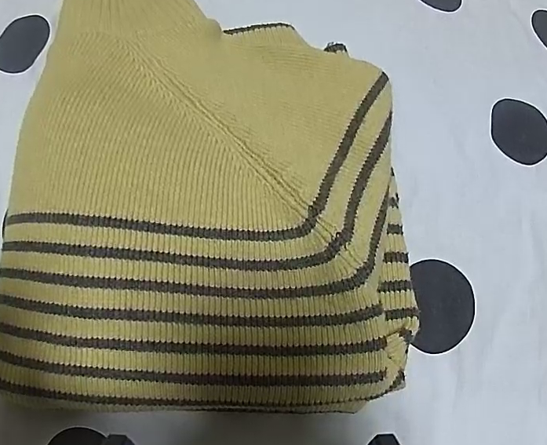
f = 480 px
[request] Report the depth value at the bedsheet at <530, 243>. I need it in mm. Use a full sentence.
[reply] The bedsheet at <530, 243> lies at roughly 320 mm from the camera.
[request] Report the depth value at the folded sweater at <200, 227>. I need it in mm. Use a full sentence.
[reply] The folded sweater at <200, 227> lies at roughly 267 mm from the camera.
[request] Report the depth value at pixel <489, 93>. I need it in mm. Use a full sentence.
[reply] Pixel <489, 93> lies at roughly 356 mm from the camera.
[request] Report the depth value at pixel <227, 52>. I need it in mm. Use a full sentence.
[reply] Pixel <227, 52> lies at roughly 323 mm from the camera.
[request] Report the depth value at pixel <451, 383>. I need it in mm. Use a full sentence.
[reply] Pixel <451, 383> lies at roughly 290 mm from the camera.
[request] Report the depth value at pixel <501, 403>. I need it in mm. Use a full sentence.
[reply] Pixel <501, 403> lies at roughly 287 mm from the camera.
